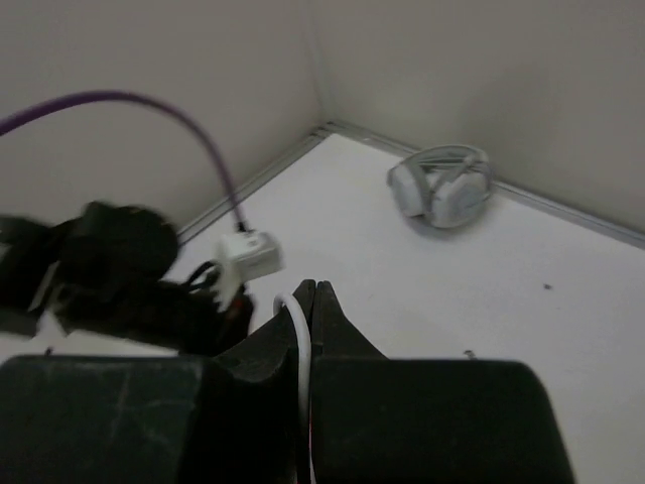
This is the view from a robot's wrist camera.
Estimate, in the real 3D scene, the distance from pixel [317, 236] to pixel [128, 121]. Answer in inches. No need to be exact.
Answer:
15 inches
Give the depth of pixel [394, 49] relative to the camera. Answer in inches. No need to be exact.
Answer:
30 inches
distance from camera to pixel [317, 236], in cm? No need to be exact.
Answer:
73 centimetres
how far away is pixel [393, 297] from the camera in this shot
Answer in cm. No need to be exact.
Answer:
61 centimetres
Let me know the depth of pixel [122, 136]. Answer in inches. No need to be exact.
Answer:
27 inches
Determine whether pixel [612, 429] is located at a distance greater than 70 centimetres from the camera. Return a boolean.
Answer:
False
